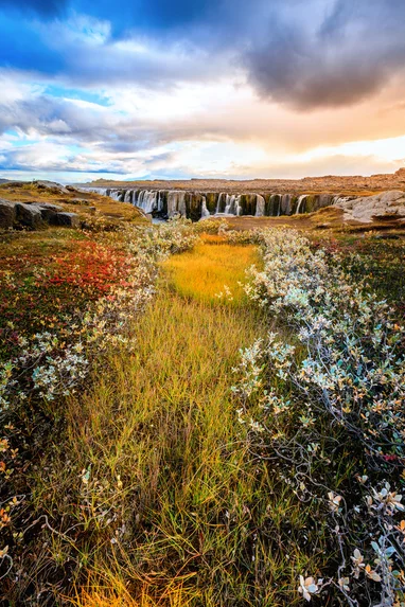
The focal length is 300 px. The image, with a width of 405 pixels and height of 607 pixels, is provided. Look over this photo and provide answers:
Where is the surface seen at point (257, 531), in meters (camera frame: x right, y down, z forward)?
(0.40, 1.68, 2.21)

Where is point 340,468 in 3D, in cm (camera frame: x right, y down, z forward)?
(125, 149, 271)

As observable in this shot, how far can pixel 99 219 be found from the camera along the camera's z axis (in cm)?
1529

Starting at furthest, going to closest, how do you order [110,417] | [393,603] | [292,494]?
[110,417] > [292,494] > [393,603]

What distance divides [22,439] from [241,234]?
541 inches

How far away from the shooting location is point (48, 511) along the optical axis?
7.34 ft

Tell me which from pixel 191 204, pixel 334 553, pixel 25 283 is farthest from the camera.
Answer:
pixel 191 204

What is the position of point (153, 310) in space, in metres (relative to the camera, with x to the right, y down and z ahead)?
(-0.95, 0.13, 5.71)

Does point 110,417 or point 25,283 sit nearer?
point 110,417

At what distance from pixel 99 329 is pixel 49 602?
3083 millimetres

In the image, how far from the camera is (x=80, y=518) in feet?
7.14

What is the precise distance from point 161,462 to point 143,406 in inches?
28.1

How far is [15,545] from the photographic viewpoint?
2.09 metres

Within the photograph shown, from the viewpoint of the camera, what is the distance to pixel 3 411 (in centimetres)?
300

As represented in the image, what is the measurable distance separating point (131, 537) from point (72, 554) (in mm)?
407

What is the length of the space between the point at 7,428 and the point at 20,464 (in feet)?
1.38

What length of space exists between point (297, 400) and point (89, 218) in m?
14.8

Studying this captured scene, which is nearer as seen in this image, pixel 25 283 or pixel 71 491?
pixel 71 491

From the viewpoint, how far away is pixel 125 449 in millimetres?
2729

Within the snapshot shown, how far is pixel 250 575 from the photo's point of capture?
6.54 feet

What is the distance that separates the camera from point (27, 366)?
12.2 feet

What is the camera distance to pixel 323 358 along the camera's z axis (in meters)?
4.03
